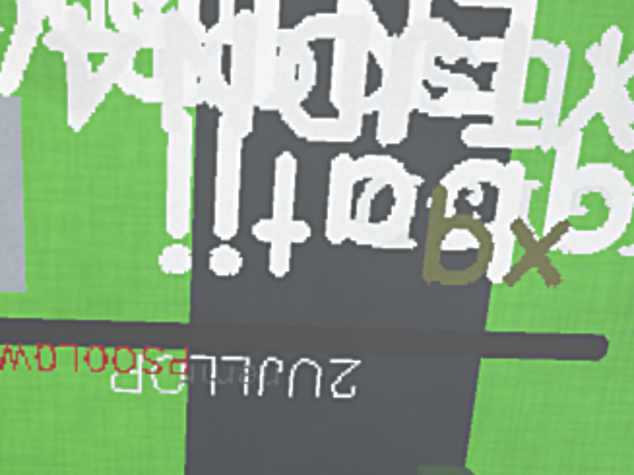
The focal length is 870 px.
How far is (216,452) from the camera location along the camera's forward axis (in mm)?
166

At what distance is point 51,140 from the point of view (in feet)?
0.463

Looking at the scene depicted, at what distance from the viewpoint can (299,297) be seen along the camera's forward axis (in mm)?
157

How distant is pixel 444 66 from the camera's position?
145mm

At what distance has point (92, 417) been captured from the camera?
0.160 meters

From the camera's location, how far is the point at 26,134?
0.140m

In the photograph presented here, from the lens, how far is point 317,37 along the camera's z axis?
5.53 inches

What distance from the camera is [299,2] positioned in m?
0.138
